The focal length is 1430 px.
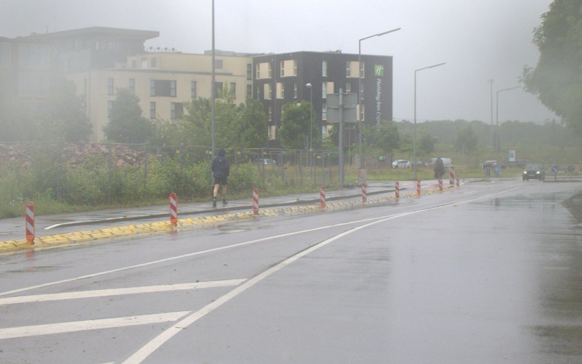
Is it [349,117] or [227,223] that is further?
[349,117]

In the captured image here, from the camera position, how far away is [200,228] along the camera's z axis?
32865 mm

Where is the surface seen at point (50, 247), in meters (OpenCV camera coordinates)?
(-4.18, 1.12, 24.83)

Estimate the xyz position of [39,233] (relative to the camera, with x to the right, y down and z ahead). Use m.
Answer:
(-4.30, 0.87, 24.41)

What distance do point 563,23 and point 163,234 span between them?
2345 cm

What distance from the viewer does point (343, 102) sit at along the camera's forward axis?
2906 inches

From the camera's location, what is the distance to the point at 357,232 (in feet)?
93.7

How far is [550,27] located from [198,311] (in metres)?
37.1

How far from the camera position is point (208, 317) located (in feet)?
44.5

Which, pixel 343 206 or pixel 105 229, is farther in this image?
pixel 343 206

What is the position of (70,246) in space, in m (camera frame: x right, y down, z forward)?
(-3.80, 1.11, 24.67)

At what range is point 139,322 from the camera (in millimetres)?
12889

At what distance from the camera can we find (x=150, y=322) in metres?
12.9

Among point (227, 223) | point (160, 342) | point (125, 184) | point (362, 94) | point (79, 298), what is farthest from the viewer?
point (362, 94)

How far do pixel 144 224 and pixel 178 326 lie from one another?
1839 centimetres

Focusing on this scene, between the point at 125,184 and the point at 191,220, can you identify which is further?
the point at 125,184

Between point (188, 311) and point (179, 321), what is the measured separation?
0.74 meters

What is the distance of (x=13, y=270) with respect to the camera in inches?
970

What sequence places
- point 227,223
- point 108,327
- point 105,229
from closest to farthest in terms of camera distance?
point 108,327, point 105,229, point 227,223

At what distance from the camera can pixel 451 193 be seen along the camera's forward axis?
73.2 meters

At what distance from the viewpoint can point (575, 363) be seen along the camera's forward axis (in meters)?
10.9

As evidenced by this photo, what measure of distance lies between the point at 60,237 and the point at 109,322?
40.1 feet

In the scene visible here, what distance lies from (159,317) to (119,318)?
0.37 metres
